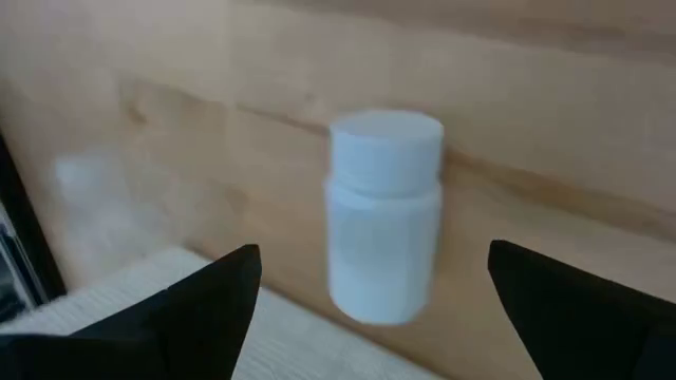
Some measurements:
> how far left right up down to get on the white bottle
right by 0.2 centimetres and up by 1.6 centimetres
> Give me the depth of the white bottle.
9.8 centimetres
